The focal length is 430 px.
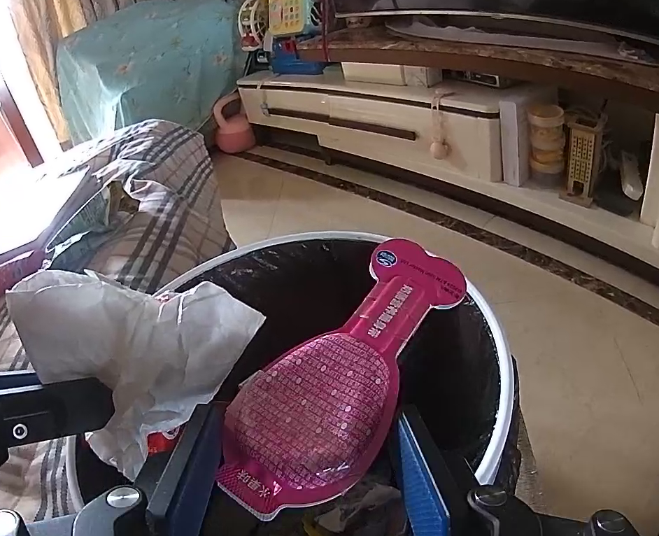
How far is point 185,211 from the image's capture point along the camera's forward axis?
0.414 m

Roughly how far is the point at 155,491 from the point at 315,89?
4.557 ft

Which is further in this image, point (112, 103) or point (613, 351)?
point (112, 103)

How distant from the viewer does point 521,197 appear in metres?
0.965

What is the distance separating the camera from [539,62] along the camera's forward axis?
752 millimetres

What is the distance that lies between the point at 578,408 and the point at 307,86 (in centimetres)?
120.6

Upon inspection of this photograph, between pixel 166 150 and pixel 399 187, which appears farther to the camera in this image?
pixel 399 187

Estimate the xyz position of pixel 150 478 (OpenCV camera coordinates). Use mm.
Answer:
(-39, 46, 80)

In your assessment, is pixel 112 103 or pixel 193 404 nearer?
pixel 193 404

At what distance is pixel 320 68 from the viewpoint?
1.383m

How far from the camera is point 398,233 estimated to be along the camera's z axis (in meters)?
1.119

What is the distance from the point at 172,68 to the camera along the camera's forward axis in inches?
61.37

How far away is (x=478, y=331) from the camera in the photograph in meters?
0.179

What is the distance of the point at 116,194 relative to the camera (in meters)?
0.370

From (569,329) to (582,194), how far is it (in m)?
0.350

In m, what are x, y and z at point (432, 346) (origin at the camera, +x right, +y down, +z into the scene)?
(0.054, 0.040, 0.218)

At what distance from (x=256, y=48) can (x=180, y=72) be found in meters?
0.326

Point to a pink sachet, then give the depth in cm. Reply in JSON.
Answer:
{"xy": [329, 390], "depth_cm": 11.5}
